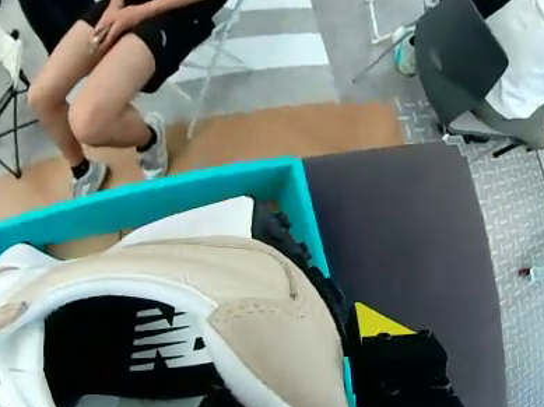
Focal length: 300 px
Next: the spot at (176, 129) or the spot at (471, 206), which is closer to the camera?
The spot at (471, 206) is closer to the camera.

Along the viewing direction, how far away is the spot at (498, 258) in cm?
That's 119.2 centimetres.

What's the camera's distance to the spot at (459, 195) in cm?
About 40.0 centimetres from the camera.

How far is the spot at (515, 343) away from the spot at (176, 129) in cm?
Around 206.8 centimetres, point to point.

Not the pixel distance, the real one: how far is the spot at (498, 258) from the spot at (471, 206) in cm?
About 119.8 centimetres apart.

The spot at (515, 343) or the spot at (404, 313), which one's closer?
The spot at (404, 313), by the look of it.

